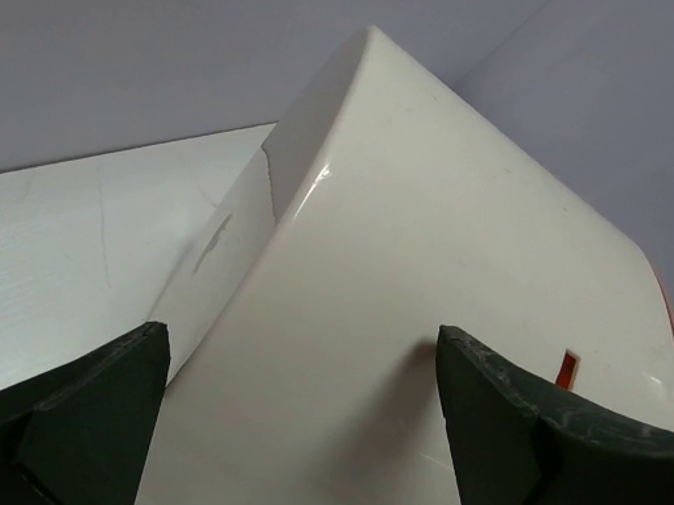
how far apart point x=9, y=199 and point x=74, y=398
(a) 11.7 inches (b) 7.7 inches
(a) 11.7 inches

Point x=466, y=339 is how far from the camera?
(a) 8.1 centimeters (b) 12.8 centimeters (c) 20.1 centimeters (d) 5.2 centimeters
(b) 12.8 centimeters

